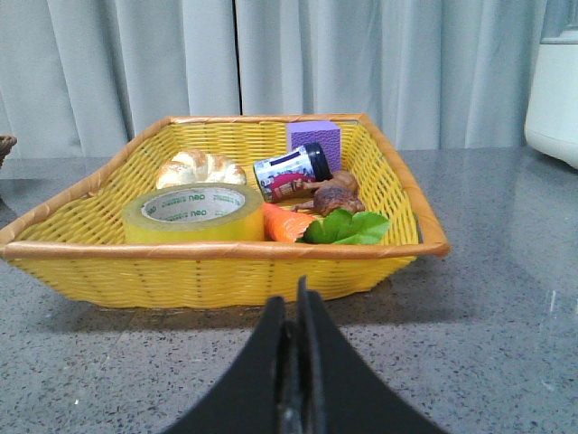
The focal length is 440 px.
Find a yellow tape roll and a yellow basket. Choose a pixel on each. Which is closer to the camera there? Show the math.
Yellow tape roll: pixel (194, 213), depth: about 40.0 cm
Yellow basket: pixel (227, 271), depth: about 28.6 cm
Depths: 28.6 < 40.0
Answer: yellow basket
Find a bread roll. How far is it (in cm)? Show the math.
Position in the image: (199, 168)
Opposite edges: (160, 169), (239, 165)
Apparent size = sqrt((239 - 160)^2 + (169 - 165)^2) = 79 px
Real size: about 8.8 cm
Depth = focal length * real size / apparent size = 440 * 8.8 / 79 = 49.0 cm
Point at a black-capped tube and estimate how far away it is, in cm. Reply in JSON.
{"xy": [291, 176], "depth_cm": 47.4}
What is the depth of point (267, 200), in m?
0.49
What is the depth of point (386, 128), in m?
0.76
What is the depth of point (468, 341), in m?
0.27
